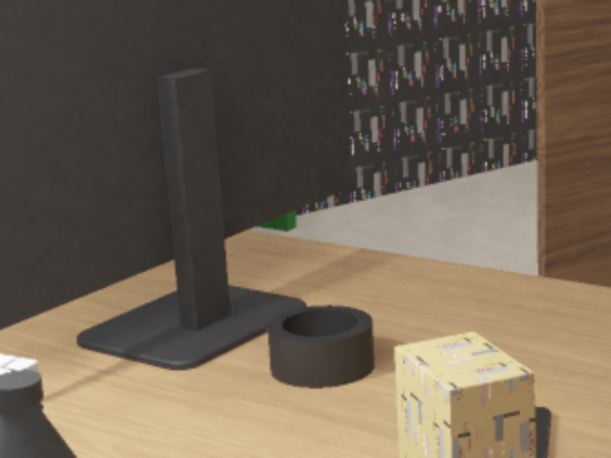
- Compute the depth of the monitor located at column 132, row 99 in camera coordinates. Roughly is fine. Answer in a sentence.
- It's about 139 cm away.
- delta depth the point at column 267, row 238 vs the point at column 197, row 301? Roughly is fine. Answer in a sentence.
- The point at column 267, row 238 is farther by 36 cm.
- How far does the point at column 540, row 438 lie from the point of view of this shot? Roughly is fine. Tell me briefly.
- Roughly 117 cm.
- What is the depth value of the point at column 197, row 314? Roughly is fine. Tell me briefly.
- 147 cm from the camera.
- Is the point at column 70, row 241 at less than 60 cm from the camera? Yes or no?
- no
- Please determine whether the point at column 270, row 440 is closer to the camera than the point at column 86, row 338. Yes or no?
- yes
